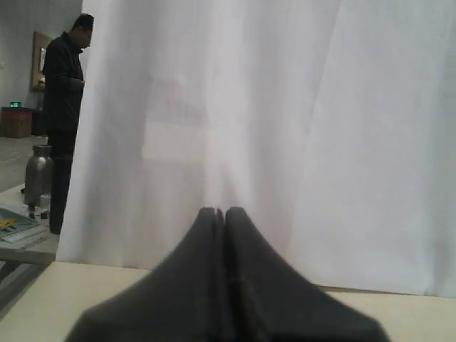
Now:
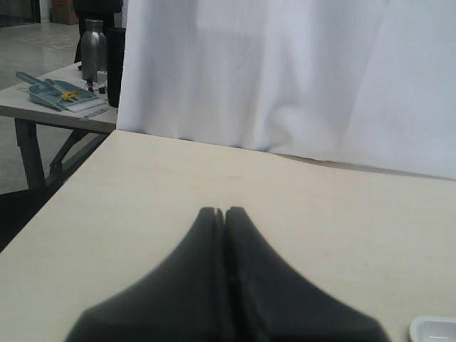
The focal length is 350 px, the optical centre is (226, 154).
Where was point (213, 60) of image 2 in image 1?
[158, 187]
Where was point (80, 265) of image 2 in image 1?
out of view
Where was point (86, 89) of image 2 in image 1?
[27, 215]
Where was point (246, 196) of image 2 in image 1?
hidden
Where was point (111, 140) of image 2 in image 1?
[48, 274]
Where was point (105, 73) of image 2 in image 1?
[48, 196]
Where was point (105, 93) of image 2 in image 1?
[47, 219]
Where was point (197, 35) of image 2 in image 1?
[142, 165]
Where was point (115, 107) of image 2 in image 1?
[57, 235]
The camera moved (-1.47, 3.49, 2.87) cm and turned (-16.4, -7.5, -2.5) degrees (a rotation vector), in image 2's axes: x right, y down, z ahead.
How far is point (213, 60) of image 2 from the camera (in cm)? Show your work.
Match in image 1: (158, 187)
Lens distortion: small
Corrected for the turn = (158, 187) rotated by (16.4, 7.5, 2.5) degrees = (205, 84)
Shift in y = 84 − 60 = 24 px
Pixels from centre = 84 − 154 = -70 px
Depth = (focal length × move down − pixels from centre × move ahead) ÷ shift = (350 × 3.49 − (-70) × 2.87) ÷ 24 = (1221.5 − (-200.9)) ÷ 24 = 1422.4 ÷ 24 = 59.3 cm
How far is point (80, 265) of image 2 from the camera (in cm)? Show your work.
Match in image 1: out of view, so can't triangulate
Depth by eye ≈ 36.1 cm
